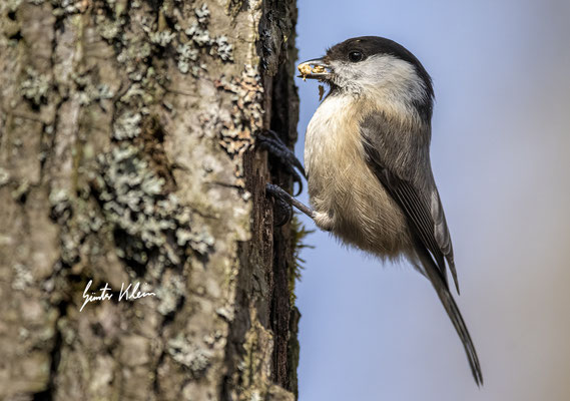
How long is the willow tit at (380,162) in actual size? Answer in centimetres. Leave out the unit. 11.6
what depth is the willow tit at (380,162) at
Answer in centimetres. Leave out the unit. 26.5
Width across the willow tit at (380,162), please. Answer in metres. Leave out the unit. 0.051
